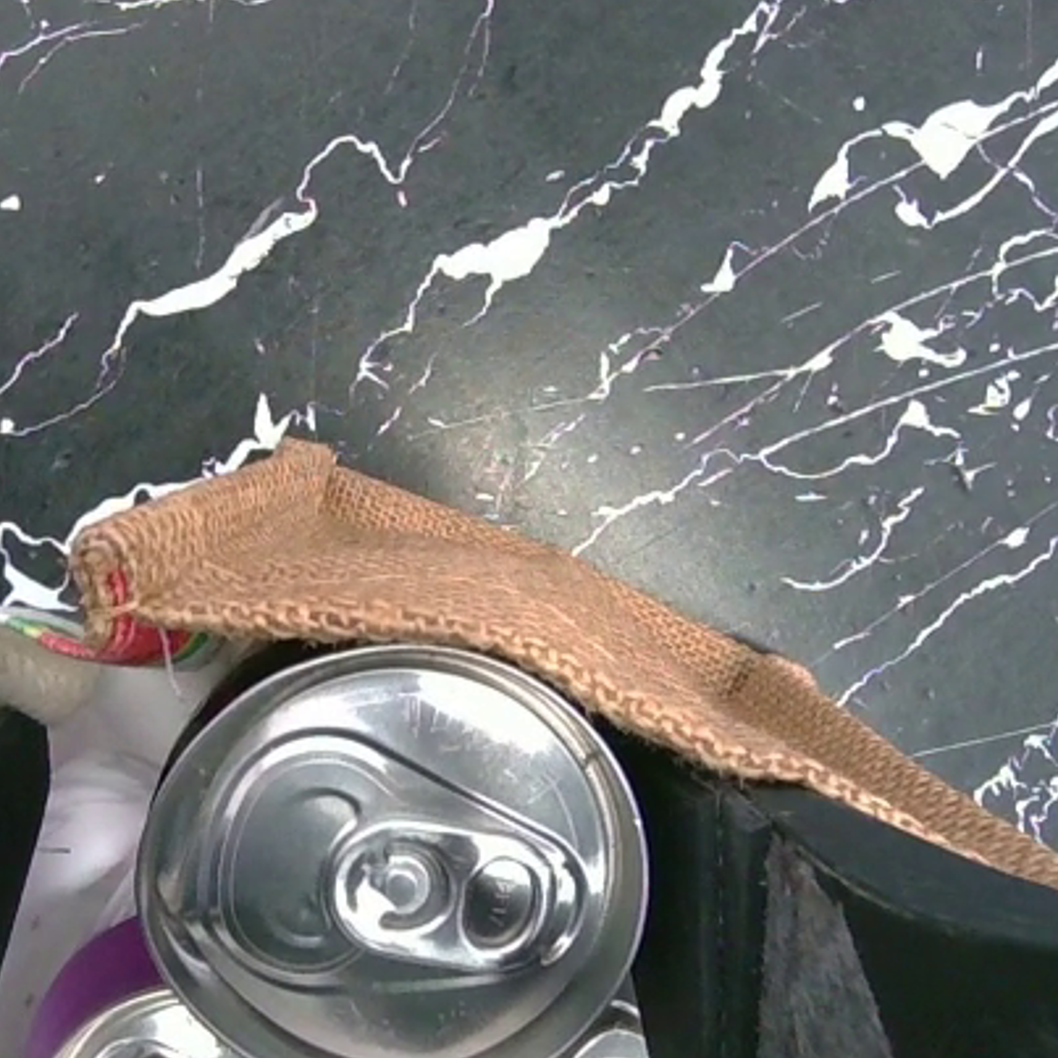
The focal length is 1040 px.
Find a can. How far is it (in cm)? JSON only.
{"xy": [392, 859], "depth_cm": 11.5}
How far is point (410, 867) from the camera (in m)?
0.115
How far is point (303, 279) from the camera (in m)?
0.249
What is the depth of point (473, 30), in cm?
24.3
